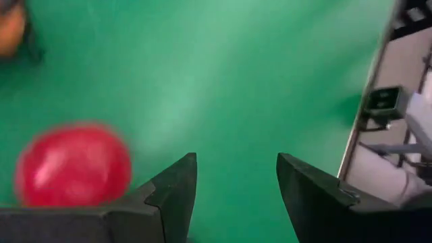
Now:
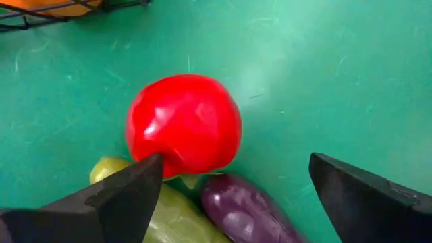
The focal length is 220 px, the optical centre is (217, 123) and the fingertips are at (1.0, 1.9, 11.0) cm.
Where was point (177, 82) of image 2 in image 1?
[69, 134]
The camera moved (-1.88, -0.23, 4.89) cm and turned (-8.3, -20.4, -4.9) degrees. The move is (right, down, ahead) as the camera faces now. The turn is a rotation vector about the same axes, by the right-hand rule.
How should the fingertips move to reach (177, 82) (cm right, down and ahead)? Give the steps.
Same point in image 1: (69, 134)
Lens distortion: small, but the point shifts too little to triangulate reliably
Estimated depth: about 12.0 cm
Right of the camera = (x - centre x) * depth / focal length = (177 - 217) * 12.0 / 220 = -2.2 cm
Down from the camera = (y - centre y) * depth / focal length = (82 - 123) * 12.0 / 220 = -2.2 cm
From the fingertips = (right, down, depth) - fingertips = (-2.2, -2.2, 12.0) - (1.0, 1.9, 11.0) = (-3.2, -4.1, 1.0) cm
Between the fingers? no
